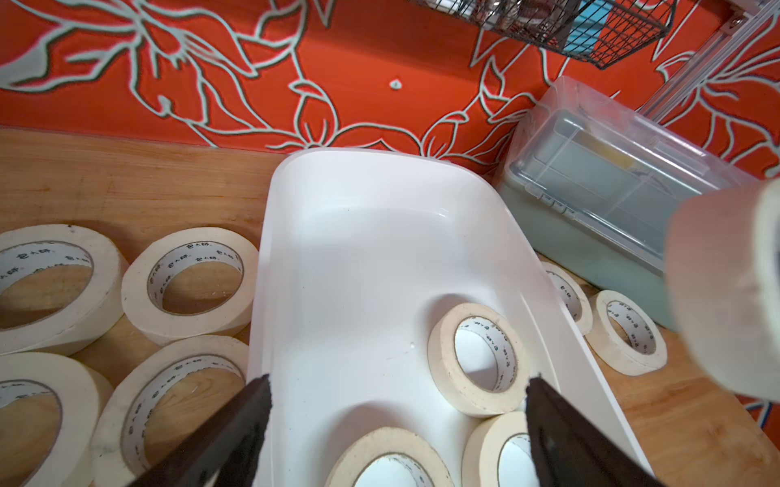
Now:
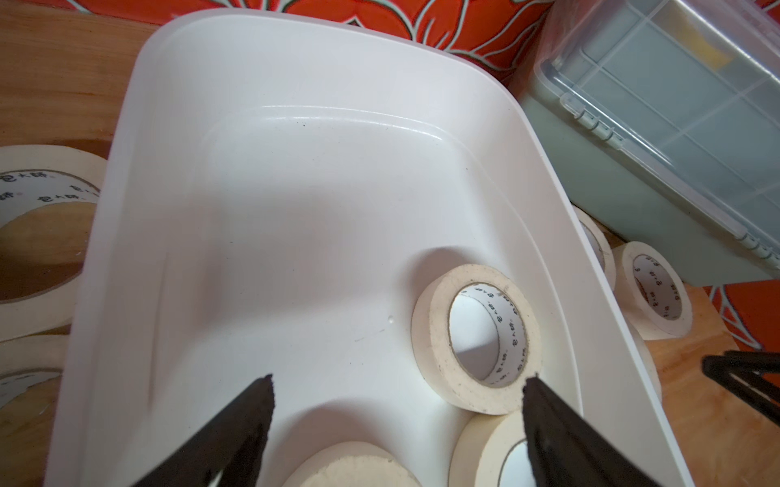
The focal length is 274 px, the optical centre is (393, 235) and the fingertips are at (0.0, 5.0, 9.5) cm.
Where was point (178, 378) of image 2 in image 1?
[274, 374]
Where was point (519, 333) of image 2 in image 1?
[510, 356]
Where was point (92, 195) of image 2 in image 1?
[226, 256]
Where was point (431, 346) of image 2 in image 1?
[442, 359]
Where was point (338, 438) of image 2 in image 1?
[377, 426]
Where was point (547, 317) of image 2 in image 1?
[531, 344]
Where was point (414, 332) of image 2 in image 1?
[430, 354]
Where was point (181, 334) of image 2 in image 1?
[280, 347]
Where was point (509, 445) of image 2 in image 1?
[505, 437]
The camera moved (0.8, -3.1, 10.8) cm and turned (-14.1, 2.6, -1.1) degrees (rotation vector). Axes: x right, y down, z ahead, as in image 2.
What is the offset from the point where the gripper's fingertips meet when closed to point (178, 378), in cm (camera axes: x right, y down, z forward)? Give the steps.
Same point in image 1: (274, 374)
Lens distortion: small
Without the rotation = (274, 374) rotated by (14.1, -2.6, 1.1) degrees = (268, 297)
Parallax in x = 268 - 178 = 90 px
Pixels from centre = 268 - 393 = -125 px
Depth = (focal length * move right - pixels from centre * move ahead) / parallax = (274 * 0.8 - (-125) * 10.8) / 90 = (219.2 - (-1350)) / 90 = 1569.2 / 90 = 17.4 cm
Right of the camera ~ -13.7 cm
Down from the camera ~ 8.5 cm
From the fingertips = (right, down, depth) - fingertips = (-13.7, 8.5, 17.4) - (0.0, 5.0, 9.5) = (-13.7, 3.5, 7.9) cm
Between the fingers? no
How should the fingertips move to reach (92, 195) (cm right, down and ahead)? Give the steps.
Same point in image 1: (226, 256)
Lens distortion: small
Without the rotation = (226, 256) rotated by (14.1, -2.6, 1.1) degrees = (206, 184)
Parallax in x = 206 - 92 = 114 px
Pixels from centre = 206 - 393 = -187 px
Depth = (focal length * move right - pixels from centre * move ahead) / parallax = (274 * 0.8 - (-187) * 10.8) / 114 = (219.2 - (-2019.6)) / 114 = 2238.8 / 114 = 19.6 cm
Right of the camera ~ -21.7 cm
Down from the camera ~ -2.7 cm
From the fingertips = (right, down, depth) - fingertips = (-21.7, -2.7, 19.6) - (0.0, 5.0, 9.5) = (-21.7, -7.7, 10.1) cm
Between the fingers? no
